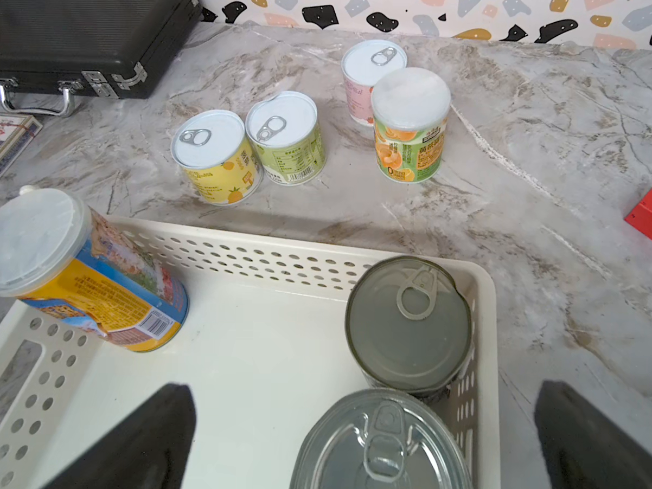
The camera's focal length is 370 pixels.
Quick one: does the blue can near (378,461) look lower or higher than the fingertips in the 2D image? The blue can near (378,461) is lower in the 2D image.
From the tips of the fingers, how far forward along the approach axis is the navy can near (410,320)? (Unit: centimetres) The navy can near (410,320) is 9.7 cm ahead.
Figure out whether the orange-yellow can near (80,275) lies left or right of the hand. Left for the orange-yellow can near (80,275).
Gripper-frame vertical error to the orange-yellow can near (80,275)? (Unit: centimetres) Move 5.9 cm down.
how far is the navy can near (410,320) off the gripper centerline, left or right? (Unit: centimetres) Should be 2.4 cm right.
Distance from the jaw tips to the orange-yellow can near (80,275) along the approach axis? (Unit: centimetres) Approx. 12.1 cm.
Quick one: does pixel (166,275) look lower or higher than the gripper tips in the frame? Pixel (166,275) is higher in the frame.
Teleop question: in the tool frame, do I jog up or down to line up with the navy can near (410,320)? The gripper should go down.
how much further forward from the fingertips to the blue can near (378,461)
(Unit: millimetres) 42 mm ahead.
